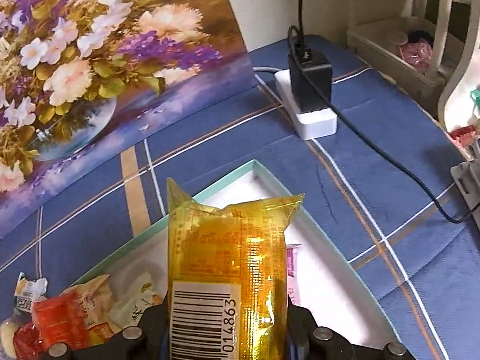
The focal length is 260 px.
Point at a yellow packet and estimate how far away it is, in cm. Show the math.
Pixel: (227, 255)
Edges: (168, 289), (287, 304)
Size in the image = sqrt((287 - 168)**2 + (304 - 289)**2) = 120 px
Physical size ~ 4.4 cm
Distance from the camera = focal length * physical size / size in the image = 260 * 4.4 / 120 = 9.5 cm
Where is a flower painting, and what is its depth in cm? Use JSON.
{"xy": [91, 36], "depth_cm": 22.9}
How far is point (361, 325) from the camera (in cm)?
19.1
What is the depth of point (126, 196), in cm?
32.9
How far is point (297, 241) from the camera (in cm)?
24.1
